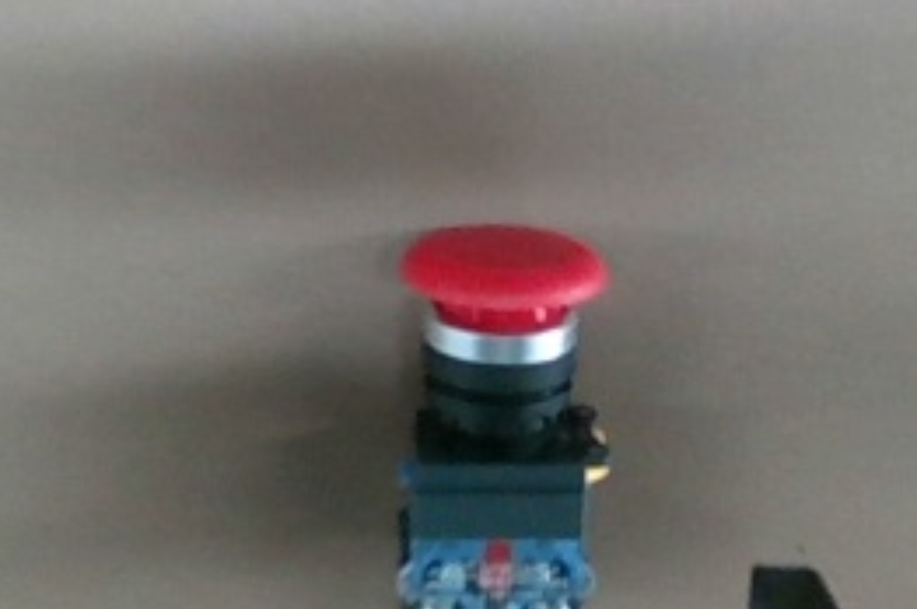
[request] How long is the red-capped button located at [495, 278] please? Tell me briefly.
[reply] Estimated 4.0 centimeters.
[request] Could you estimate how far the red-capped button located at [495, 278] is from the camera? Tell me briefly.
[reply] Looks like 25.5 centimeters.
